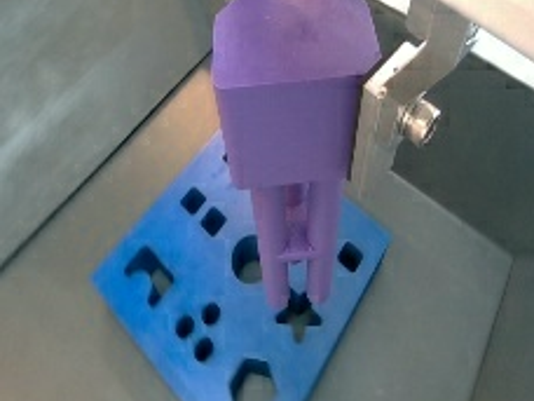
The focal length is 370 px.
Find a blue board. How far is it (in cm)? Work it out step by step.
Location: (181, 282)
Endpoints: (118, 245), (327, 357)
Size in the image = sqrt((327 - 118)^2 + (357 - 245)^2) = 237 px
Real size: about 23.7 cm
Distance = focal length * real size / size in the image = 370 * 23.7 / 237 = 37.0 cm
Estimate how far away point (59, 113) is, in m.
0.467
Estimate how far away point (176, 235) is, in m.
0.399
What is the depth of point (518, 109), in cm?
37.2
